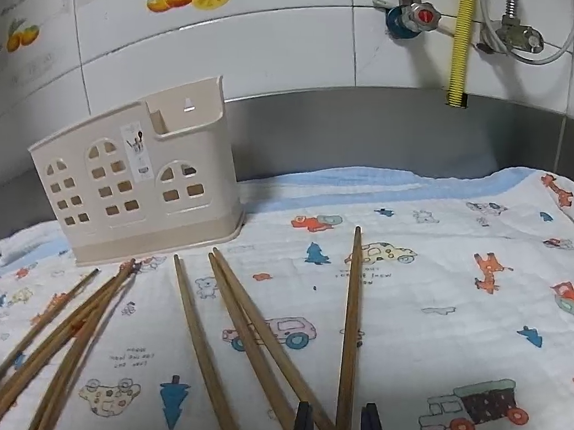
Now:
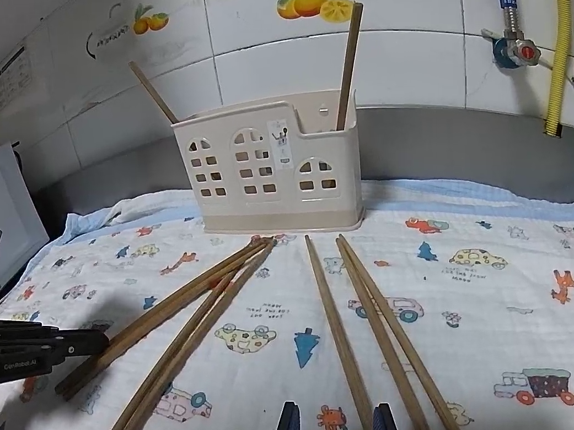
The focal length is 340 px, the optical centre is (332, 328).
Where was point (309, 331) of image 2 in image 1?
[176, 380]
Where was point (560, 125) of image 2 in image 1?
[465, 95]
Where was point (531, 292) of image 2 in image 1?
[450, 284]
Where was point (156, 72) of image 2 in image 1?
[26, 92]
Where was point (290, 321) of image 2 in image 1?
[155, 369]
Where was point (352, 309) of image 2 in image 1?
[227, 341]
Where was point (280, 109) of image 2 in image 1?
[133, 110]
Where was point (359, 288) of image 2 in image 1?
[235, 313]
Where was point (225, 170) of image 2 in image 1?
[84, 192]
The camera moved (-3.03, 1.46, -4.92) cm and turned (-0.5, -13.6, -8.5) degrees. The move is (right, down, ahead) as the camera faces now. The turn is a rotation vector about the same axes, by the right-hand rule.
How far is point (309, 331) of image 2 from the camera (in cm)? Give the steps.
In image 1: (176, 380)
Lens distortion: too large to triangulate
Depth ≈ 24.1 cm
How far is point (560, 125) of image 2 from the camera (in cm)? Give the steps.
In image 1: (465, 95)
Lens distortion: too large to triangulate
Depth ≈ 31.2 cm
